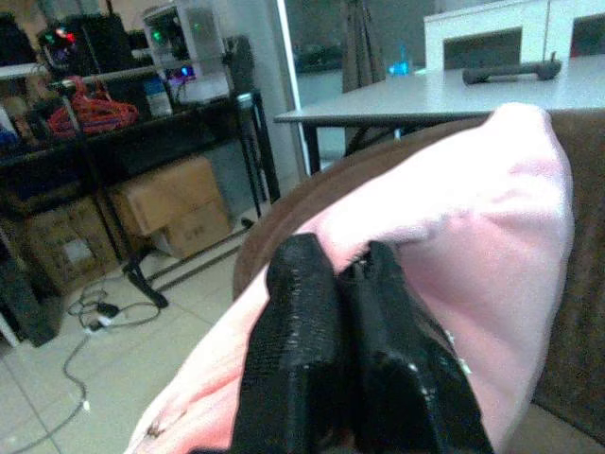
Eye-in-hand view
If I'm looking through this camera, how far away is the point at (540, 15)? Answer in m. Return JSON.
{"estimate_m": 1.066}
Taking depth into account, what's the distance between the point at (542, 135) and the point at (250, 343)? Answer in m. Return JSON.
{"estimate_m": 0.147}
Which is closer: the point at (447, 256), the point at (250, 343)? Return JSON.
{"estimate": "point at (250, 343)"}
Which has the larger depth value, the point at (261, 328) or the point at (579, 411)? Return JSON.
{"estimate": "point at (579, 411)"}
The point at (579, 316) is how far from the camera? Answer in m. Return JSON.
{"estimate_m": 0.457}
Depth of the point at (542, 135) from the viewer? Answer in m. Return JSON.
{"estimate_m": 0.153}
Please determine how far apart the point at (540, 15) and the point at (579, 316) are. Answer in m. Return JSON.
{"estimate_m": 0.981}
